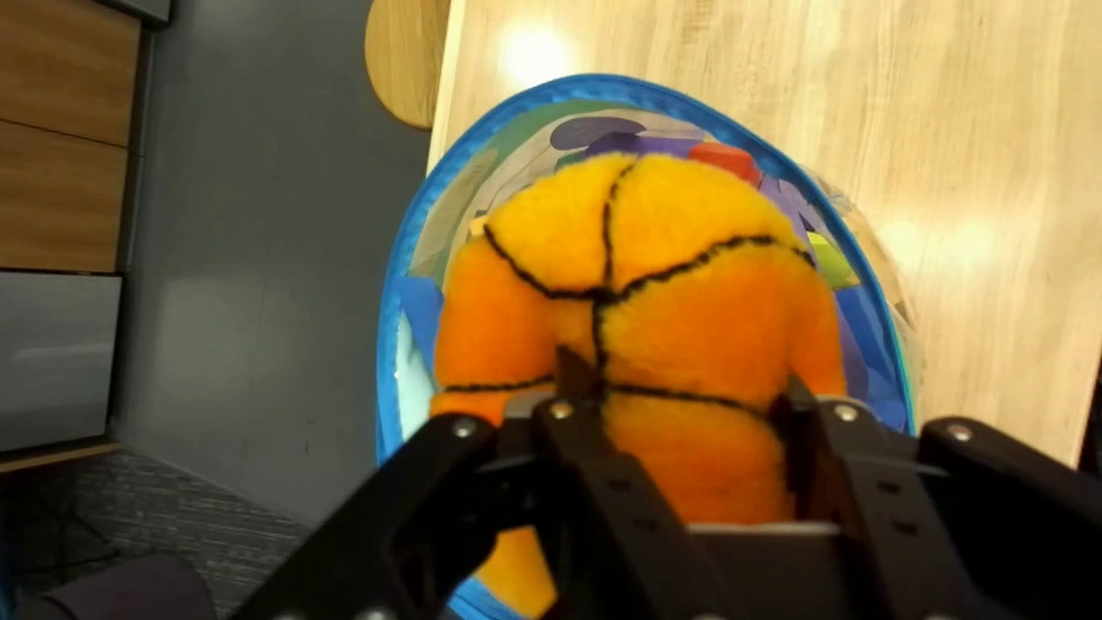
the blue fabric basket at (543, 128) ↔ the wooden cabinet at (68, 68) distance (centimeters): 259.3
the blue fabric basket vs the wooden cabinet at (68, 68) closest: blue fabric basket
